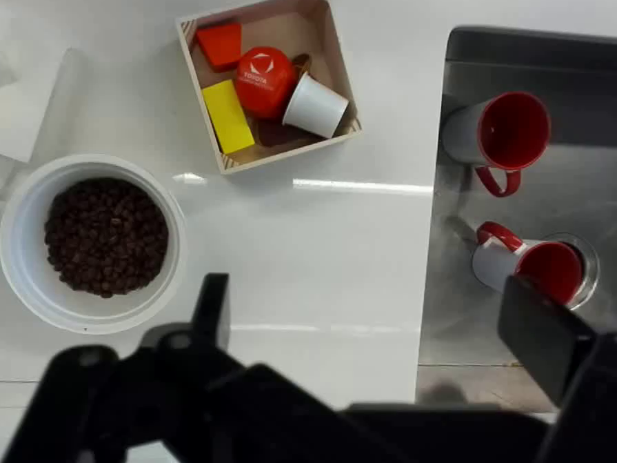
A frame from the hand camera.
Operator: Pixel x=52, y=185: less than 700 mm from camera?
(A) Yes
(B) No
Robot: A
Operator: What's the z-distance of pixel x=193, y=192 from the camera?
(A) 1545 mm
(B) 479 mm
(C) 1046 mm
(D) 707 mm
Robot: B
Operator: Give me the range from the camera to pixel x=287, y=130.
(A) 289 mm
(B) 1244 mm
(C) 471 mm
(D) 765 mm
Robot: C
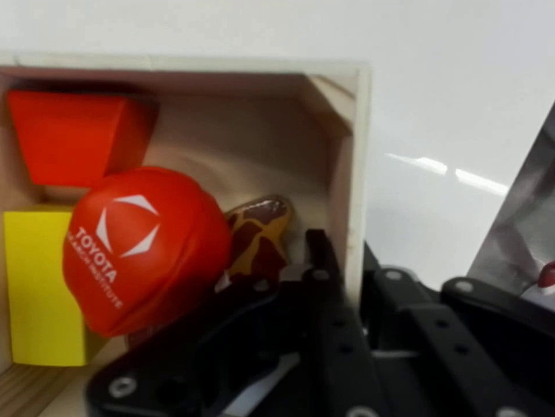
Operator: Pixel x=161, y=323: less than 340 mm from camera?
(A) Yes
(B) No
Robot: A
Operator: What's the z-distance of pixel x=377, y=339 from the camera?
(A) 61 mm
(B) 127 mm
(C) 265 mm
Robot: B
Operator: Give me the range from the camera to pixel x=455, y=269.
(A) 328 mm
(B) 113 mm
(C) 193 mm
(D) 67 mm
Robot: C
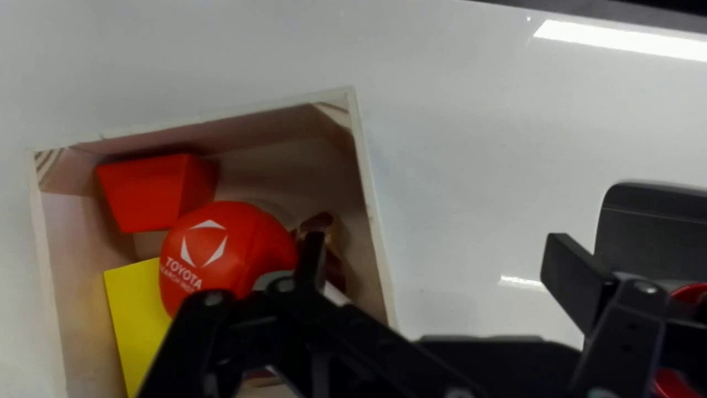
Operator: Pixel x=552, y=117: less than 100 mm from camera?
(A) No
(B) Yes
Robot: A
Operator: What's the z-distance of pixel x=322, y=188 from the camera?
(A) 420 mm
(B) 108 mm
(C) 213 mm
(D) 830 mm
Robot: C
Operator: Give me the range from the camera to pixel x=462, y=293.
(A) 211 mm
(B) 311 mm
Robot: A
